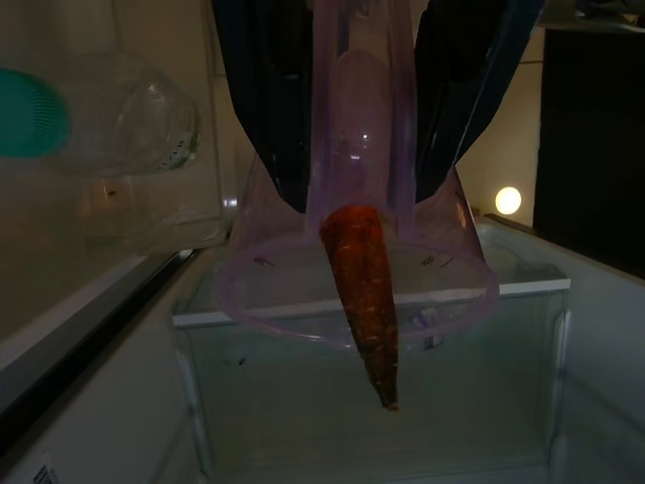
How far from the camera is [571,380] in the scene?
0.481 metres

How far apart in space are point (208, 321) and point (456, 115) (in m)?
0.413

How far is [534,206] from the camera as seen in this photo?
762mm

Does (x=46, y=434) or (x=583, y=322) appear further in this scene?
(x=583, y=322)

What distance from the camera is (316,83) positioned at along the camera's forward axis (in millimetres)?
79

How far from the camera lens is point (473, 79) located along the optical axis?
67 millimetres

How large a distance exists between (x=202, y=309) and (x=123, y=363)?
0.451ft

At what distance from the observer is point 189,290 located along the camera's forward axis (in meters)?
0.479

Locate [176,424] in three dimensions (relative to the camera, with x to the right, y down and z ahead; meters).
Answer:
(-0.150, 0.179, 0.413)

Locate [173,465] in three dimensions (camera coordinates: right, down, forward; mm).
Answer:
(-147, 213, 397)

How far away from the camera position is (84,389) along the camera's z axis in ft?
0.859

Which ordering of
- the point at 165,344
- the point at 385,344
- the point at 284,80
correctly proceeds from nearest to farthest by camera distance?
the point at 284,80
the point at 385,344
the point at 165,344

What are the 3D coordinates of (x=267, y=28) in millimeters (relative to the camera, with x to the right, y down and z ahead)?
(-8, -34, 62)

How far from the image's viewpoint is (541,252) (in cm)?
52.7

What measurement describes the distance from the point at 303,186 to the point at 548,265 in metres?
0.506

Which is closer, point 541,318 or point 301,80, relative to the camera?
point 301,80

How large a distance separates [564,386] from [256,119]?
1.826ft

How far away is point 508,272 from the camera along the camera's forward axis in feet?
1.630

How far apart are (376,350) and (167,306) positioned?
37.2cm

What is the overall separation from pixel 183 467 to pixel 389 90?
1.491 feet

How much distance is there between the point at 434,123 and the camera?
0.076m

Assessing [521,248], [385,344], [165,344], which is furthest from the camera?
[521,248]
